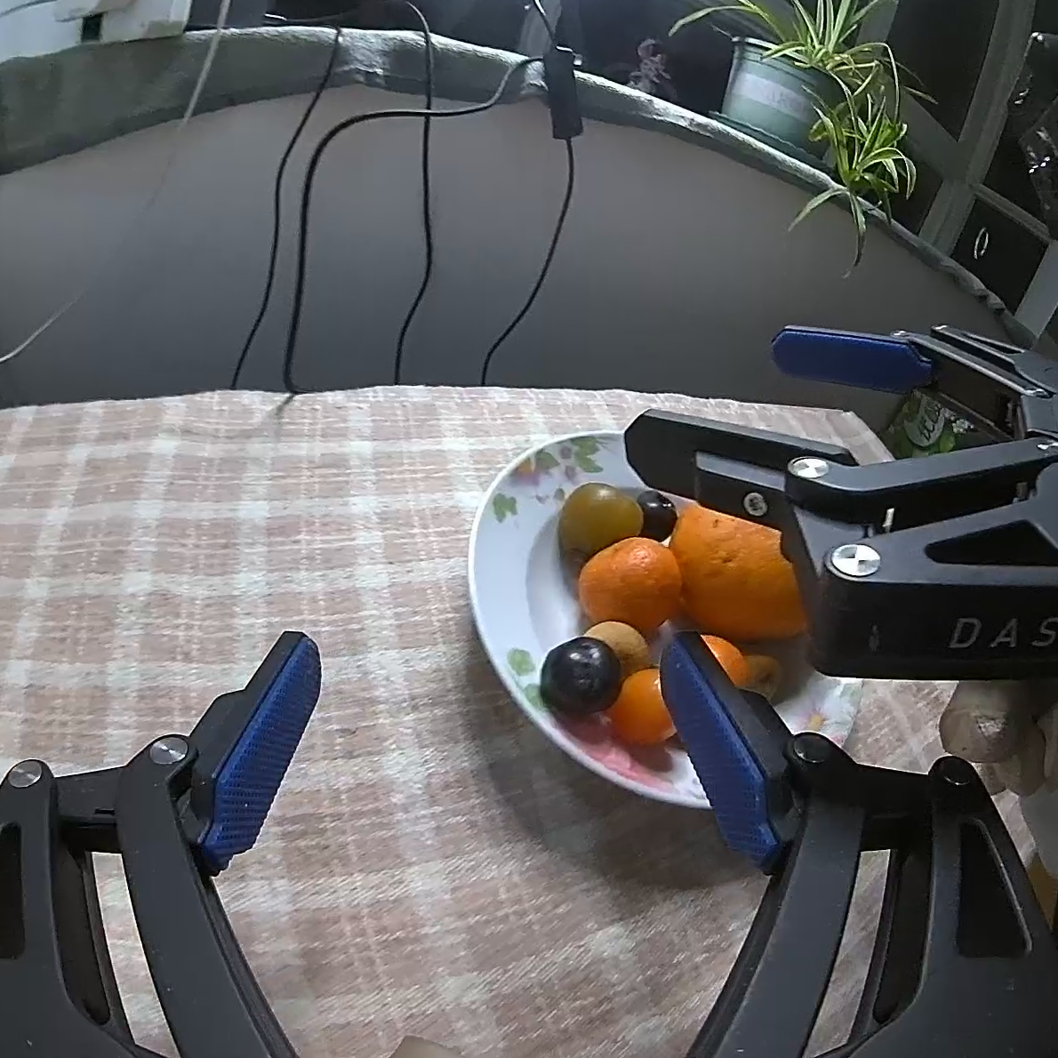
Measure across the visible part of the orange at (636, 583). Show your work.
Actual span ~ 4.0 cm
Endpoints: (580, 570), (681, 594)
Apparent span = sqrt((681 - 580)**2 + (594 - 570)**2) = 104 px
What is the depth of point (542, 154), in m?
0.35
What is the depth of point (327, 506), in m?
0.23
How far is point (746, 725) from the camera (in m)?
0.08
